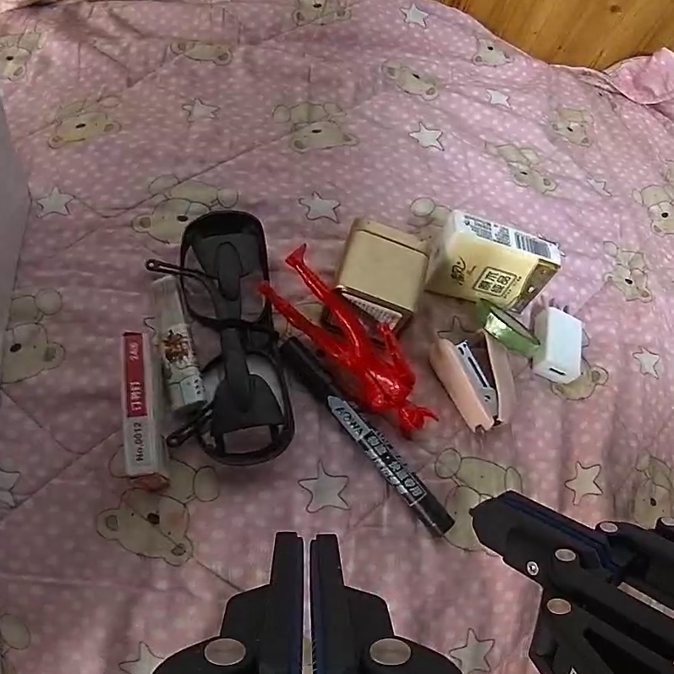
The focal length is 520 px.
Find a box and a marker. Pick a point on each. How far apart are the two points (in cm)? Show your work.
Box: pixel (479, 258), depth ≈ 28.5 cm
Marker: pixel (295, 353), depth ≈ 27.9 cm
Offset across the image ≈ 12.3 cm
Depth offset = 28.5 − 27.9 = 0.6 cm
Distance = √(offset across the image² + depth offset²) = √(12.3² + 0.6²) = 12.3 cm
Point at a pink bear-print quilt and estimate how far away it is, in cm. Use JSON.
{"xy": [168, 86], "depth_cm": 33.8}
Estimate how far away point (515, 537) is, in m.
0.164
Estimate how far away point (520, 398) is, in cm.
30.3
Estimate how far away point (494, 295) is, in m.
0.310
